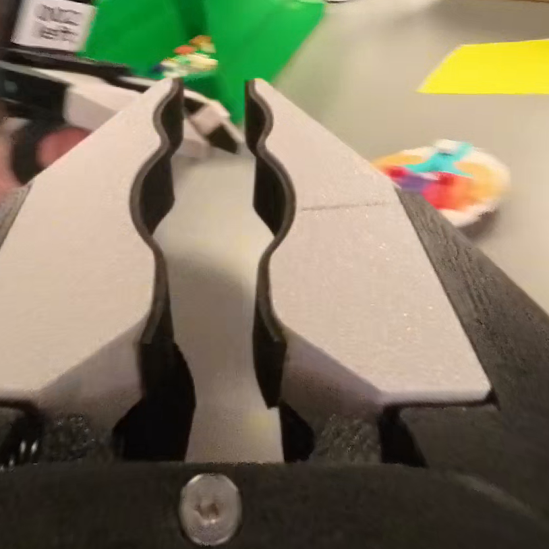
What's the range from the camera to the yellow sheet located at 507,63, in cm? 34.8 centimetres.
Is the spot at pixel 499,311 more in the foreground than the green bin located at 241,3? Yes.
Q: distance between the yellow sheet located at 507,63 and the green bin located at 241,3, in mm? 187 millimetres.
